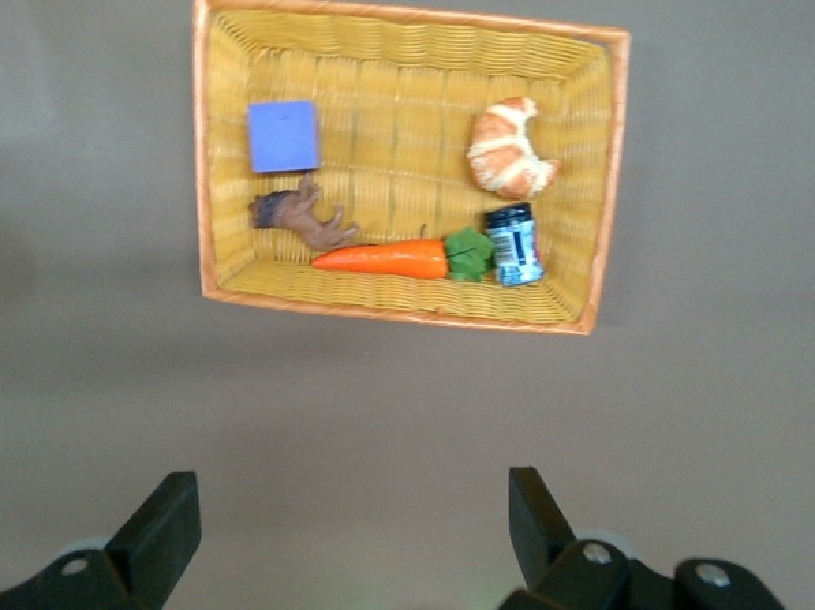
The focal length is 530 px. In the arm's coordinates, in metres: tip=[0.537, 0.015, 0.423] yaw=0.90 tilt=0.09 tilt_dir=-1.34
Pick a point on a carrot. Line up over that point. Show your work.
Carrot: pixel (381, 259)
Going straight down, the gripper lands at: (398, 270)
Error right in the image ≈ -0.017 m
Error up in the image ≈ 0.011 m
Image right, in the arm's axes = (cos(yaw), sin(yaw)) = (cos(0.90), sin(0.90)) = (0.622, 0.783)
Image up, in the arm's axes = (-sin(yaw), cos(yaw)) = (-0.783, 0.622)
Move = error right * image right + error up * image up = -0.017 * (0.622, 0.783) + 0.011 * (-0.783, 0.622) = (-0.019, -0.006) m
Goal = tip + move = (0.537, 0.015) + (-0.019, -0.006) = (0.518, 0.009) m
Length of the move = sqrt((-0.019)^2 + (-0.006)^2) = 0.01992 m
Lined up to begin with (within 0.02 m)? 0.01992 < 0.02, so yes
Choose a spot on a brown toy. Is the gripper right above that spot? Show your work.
Brown toy: pixel (299, 216)
Going straight down, the gripper lands at: (398, 270)
Error right in the image ≈ -0.099 m
Error up in the image ≈ 0.057 m
Image right, in the arm's axes = (cos(yaw), sin(yaw)) = (cos(0.90), sin(0.90)) = (0.622, 0.783)
Image up, in the arm's axes = (-sin(yaw), cos(yaw)) = (-0.783, 0.622)
Move = error right * image right + error up * image up = -0.099 * (0.622, 0.783) + 0.057 * (-0.783, 0.622) = (-0.106, -0.042) m
Goal = tip + move = (0.537, 0.015) + (-0.106, -0.042) = (0.431, -0.027) m
Length of the move = sqrt((-0.106)^2 + (-0.042)^2) = 0.114 m
Lined up (within 0.02 m)? 0.114 >= 0.02, so no
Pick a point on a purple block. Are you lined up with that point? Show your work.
Purple block: pixel (286, 137)
Going straight down, the gripper lands at: (398, 270)
Error right in the image ≈ -0.101 m
Error up in the image ≈ 0.133 m
Image right, in the arm's axes = (cos(yaw), sin(yaw)) = (cos(0.90), sin(0.90)) = (0.622, 0.783)
Image up, in the arm's axes = (-sin(yaw), cos(yaw)) = (-0.783, 0.622)
Move = error right * image right + error up * image up = -0.101 * (0.622, 0.783) + 0.133 * (-0.783, 0.622) = (-0.167, 0.004) m
Goal = tip + move = (0.537, 0.015) + (-0.167, 0.004) = (0.370, 0.019) m
Length of the move = sqrt((-0.167)^2 + 0.004^2) = 0.167 m
Lined up (within 0.02 m)? 0.167 >= 0.02, so no
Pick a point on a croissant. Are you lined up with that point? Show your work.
Croissant: pixel (511, 150)
Going straight down, the gripper lands at: (398, 270)
Error right in the image ≈ 0.110 m
Error up in the image ≈ 0.118 m
Image right, in the arm's axes = (cos(yaw), sin(yaw)) = (cos(0.90), sin(0.90)) = (0.622, 0.783)
Image up, in the arm's axes = (-sin(yaw), cos(yaw)) = (-0.783, 0.622)
Move = error right * image right + error up * image up = 0.110 * (0.622, 0.783) + 0.118 * (-0.783, 0.622) = (-0.024, 0.160) m
Goal = tip + move = (0.537, 0.015) + (-0.024, 0.160) = (0.513, 0.175) m
Length of the move = sqrt((-0.024)^2 + 0.160^2) = 0.162 m
Lined up (within 0.02 m)? 0.162 >= 0.02, so no
